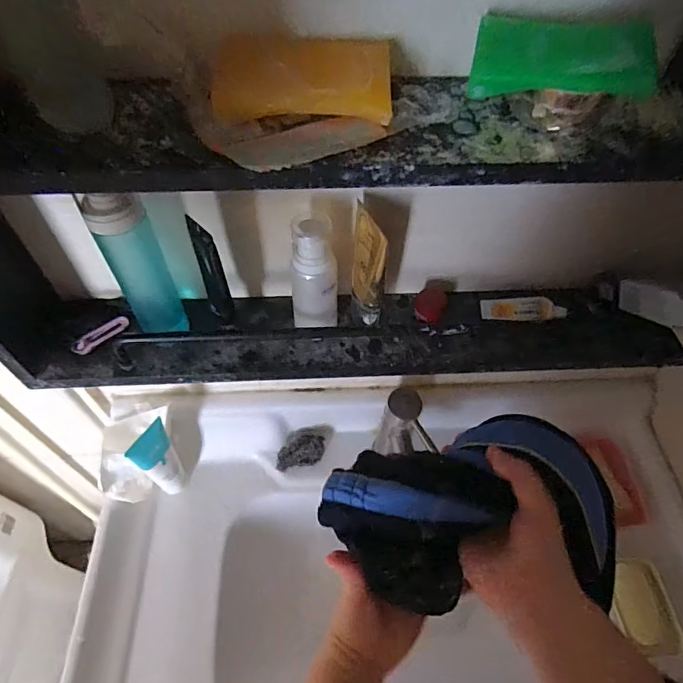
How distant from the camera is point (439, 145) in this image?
301mm

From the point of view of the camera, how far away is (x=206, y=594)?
63.6 cm

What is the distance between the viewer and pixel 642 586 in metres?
0.620

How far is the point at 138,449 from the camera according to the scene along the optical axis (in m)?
0.588

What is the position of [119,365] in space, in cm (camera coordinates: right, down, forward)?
(-22.2, 2.5, 47.7)

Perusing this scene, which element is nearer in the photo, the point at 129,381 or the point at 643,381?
the point at 129,381

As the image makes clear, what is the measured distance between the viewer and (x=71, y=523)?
1.185 meters

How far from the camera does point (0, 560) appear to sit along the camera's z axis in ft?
2.979

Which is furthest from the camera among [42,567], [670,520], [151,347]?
[42,567]

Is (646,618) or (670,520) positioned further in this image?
(670,520)

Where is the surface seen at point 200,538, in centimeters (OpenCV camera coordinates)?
(-19.9, 27.8, 67.2)

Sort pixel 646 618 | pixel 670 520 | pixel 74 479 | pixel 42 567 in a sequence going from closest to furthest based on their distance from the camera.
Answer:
pixel 646 618 → pixel 670 520 → pixel 74 479 → pixel 42 567

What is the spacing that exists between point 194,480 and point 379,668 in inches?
16.68

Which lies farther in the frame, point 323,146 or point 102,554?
point 102,554

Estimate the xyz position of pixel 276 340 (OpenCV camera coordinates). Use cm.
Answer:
(-6.7, -0.1, 48.9)

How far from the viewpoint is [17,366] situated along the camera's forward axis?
0.446 m

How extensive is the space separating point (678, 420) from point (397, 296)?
47.7cm

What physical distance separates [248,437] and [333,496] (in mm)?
378

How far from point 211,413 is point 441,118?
0.536 meters

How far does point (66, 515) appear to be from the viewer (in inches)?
45.95

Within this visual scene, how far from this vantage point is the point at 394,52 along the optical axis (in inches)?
13.02

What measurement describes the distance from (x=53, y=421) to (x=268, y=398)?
0.550 m

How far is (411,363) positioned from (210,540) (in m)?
0.410
